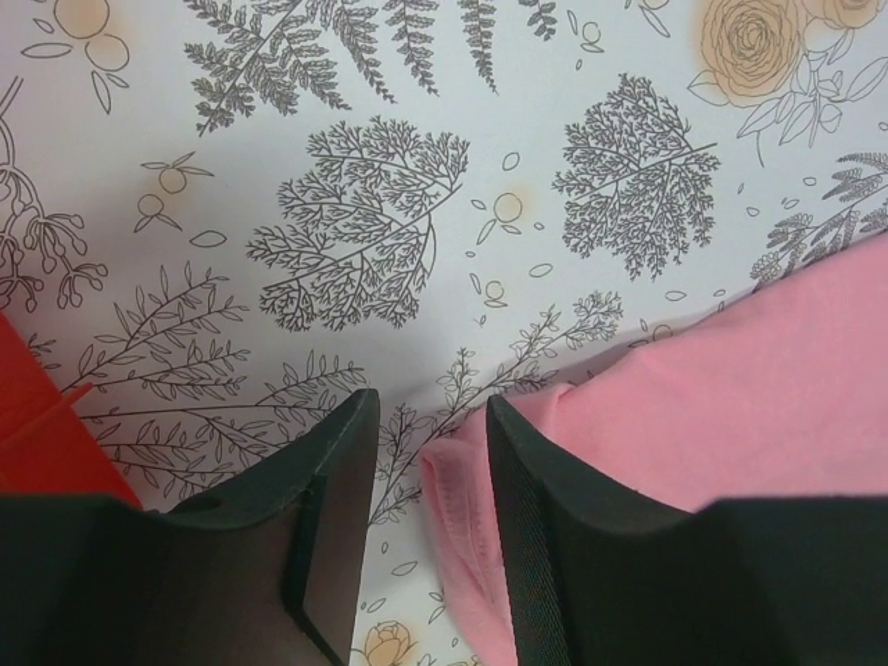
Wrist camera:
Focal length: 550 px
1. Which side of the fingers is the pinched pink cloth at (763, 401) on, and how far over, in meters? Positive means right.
+0.120
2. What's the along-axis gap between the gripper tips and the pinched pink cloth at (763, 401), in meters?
0.025
